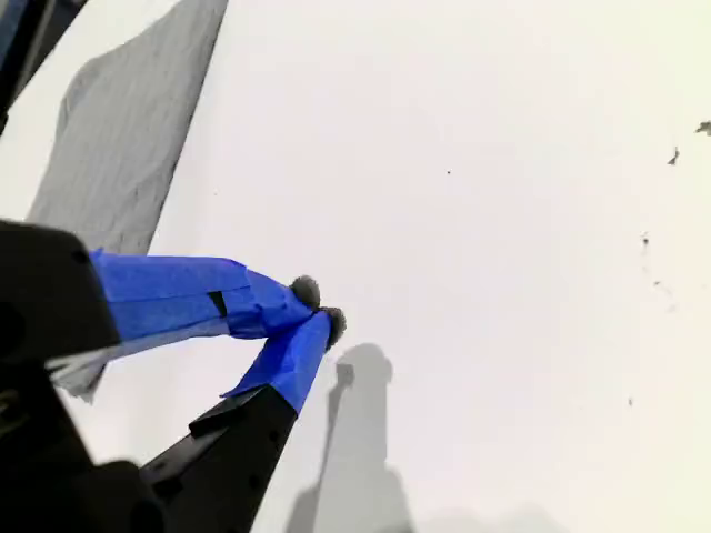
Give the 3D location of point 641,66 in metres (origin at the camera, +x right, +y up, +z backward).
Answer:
(0.075, 0.054, -0.135)

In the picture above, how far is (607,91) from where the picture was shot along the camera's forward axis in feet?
0.457

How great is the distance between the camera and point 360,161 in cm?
19.8

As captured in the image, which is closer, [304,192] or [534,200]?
[534,200]

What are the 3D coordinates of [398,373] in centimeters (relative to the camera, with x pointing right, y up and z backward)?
(1.2, -3.3, -15.3)

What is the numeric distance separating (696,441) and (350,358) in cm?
9.7

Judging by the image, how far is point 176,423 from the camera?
0.207m

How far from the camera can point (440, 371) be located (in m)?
0.144

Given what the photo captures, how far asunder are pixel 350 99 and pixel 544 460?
0.159 m

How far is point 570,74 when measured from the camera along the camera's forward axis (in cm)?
14.9

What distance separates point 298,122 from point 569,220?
141 mm

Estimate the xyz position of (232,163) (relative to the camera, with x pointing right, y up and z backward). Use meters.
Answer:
(-0.064, 0.051, -0.253)

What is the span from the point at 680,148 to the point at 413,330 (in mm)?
84

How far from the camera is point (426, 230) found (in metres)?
0.165

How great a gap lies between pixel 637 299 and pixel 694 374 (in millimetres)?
20

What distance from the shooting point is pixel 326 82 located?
23.1 cm

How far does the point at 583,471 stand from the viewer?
11.3 cm

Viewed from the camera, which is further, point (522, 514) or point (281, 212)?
point (281, 212)

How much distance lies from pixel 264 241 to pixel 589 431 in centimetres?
14.4

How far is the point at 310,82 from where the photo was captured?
0.239m

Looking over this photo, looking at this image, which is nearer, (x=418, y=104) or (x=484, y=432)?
(x=484, y=432)
